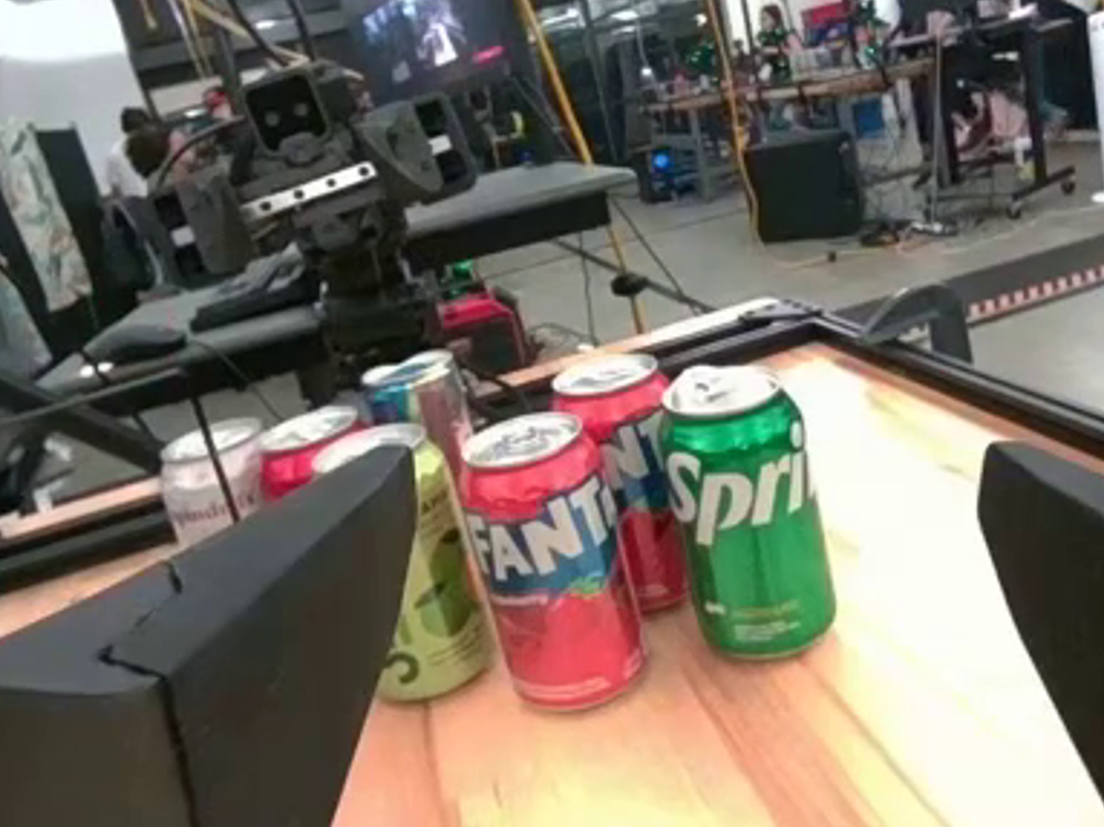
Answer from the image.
- If a tool sweeps the green can at (733, 430) leftward in the camera image, does the green can at (733, 430) get closer to the red can at (534, 488)?
- Yes
- Someone named the side of the green can at (733, 430) that the red can at (534, 488) is on and got it wrong. Which side did they name, left or right?
- Right
